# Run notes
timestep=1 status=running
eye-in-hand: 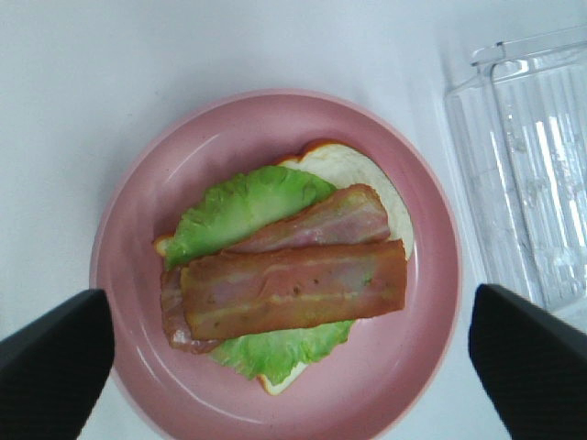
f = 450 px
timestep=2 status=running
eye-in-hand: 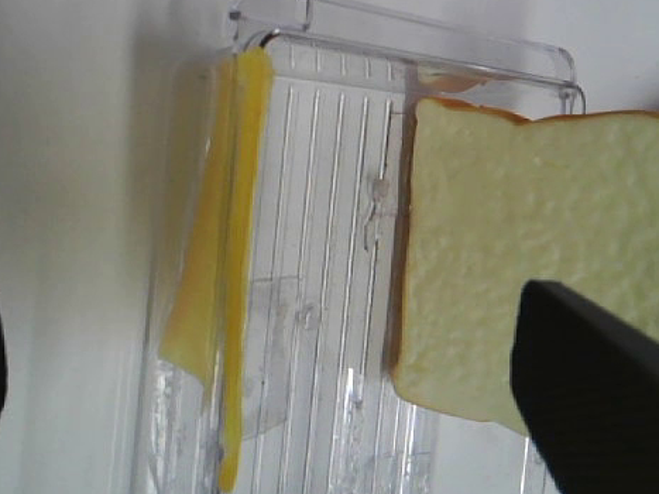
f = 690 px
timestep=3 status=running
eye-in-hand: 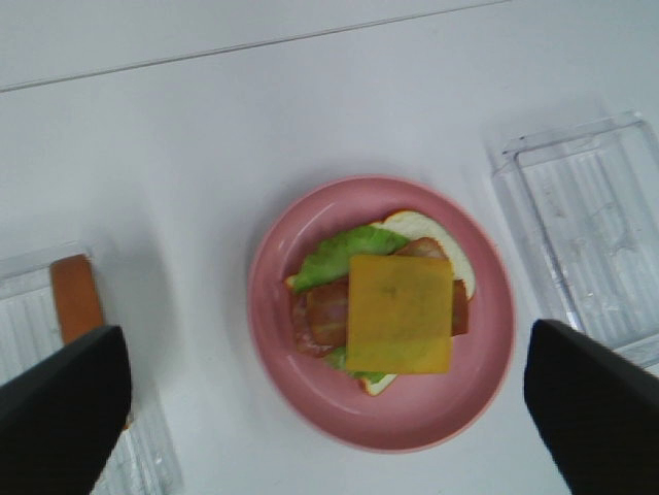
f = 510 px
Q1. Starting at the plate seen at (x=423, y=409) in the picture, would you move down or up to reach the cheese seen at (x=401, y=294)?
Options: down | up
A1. up

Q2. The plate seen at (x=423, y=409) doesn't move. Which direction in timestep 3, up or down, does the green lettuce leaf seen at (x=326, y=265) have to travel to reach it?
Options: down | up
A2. down

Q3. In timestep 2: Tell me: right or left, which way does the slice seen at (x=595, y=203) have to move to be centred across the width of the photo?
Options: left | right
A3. left

